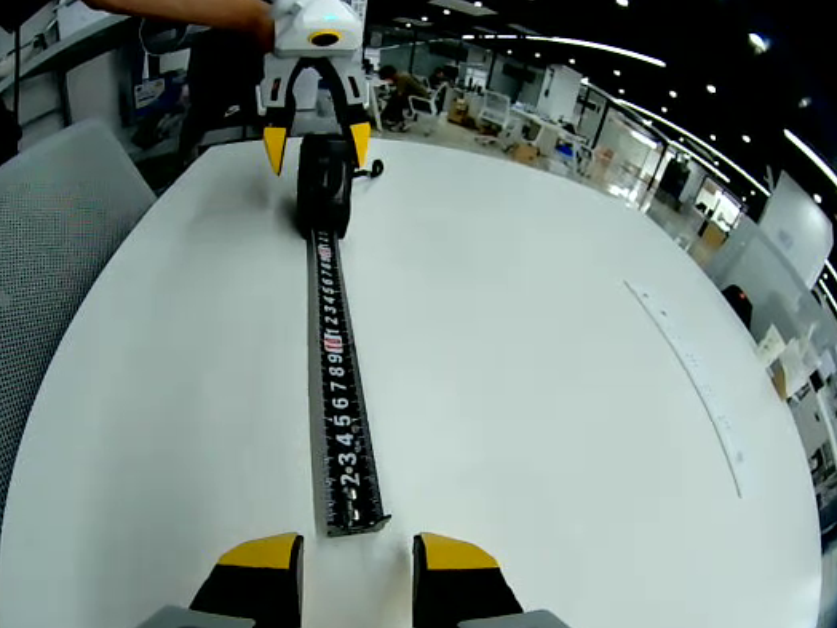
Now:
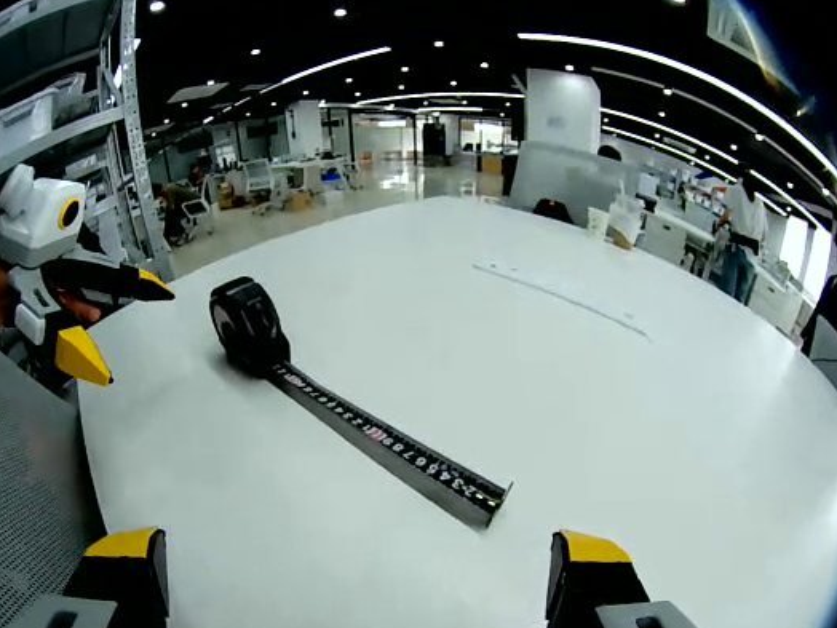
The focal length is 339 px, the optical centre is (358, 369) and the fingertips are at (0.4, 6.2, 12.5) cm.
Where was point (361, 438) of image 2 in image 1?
[317, 338]
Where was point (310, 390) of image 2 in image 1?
[326, 268]
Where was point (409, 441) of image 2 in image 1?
[354, 376]
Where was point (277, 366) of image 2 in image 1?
[322, 233]
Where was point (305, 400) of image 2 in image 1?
[314, 274]
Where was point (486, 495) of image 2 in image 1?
[358, 503]
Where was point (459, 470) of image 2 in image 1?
[364, 447]
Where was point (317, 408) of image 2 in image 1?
[314, 286]
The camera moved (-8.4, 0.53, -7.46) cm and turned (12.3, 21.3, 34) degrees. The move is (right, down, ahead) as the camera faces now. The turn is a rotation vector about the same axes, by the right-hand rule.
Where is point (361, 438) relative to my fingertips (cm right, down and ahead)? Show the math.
Same point in image 1: (317, 338)
Lens distortion: small
With the camera's turn undone = (317, 338) rotated by (-12.3, -21.3, -34) degrees = (193, 481)
Disparity in x = 193 − 361 = -168 px
Pixels from centre = 193 − 358 = -165 px
Depth = (focal length × move right − pixels from centre × move ahead) / disparity = (339 × (-8.4) − (-165) × (-7.46)) / (-168) = (-2847.6 − 1230.9) / (-168) = -4078.5 / (-168) = 24.3 cm
Right of the camera = (x − centre x) × depth / focal length = (361 − 358) × 24.3 / 339 = 0.2 cm
Down from the camera = (y − centre y) × depth / focal length = (438 − 369) × 24.3 / 339 = 4.9 cm
From the fingertips = (right, down, depth) − fingertips = (0.2, 4.9, 24.3) − (0.4, 6.2, 12.5) = (-0.2, -1.3, 11.8) cm
If I closed now, would that point be between the fingertips? no
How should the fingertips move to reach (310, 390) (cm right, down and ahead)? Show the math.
Same point in image 1: (326, 268)
Lens distortion: small
With the camera's turn undone = (326, 268) rotated by (-12.3, -21.3, -34) degrees = (161, 410)
Disparity in x = 161 − 310 = -149 px
Pixels from centre = 161 − 358 = -197 px
Depth = (focal length × move right − pixels from centre × move ahead) / disparity = (339 × (-8.4) − (-197) × (-7.46)) / (-149) = (-2847.6 − 1469.62) / (-149) = -4317.22 / (-149) = 29.0 cm
Right of the camera = (x − centre x) × depth / focal length = (310 − 358) × 29.0 / 339 = -4.1 cm
Down from the camera = (y − centre y) × depth / focal length = (390 − 369) × 29.0 / 339 = 1.8 cm
From the fingertips = (right, down, depth) − fingertips = (-4.1, 1.8, 29.0) − (0.4, 6.2, 12.5) = (-4.5, -4.4, 16.5) cm
If I closed now, would that point be between the fingertips? no
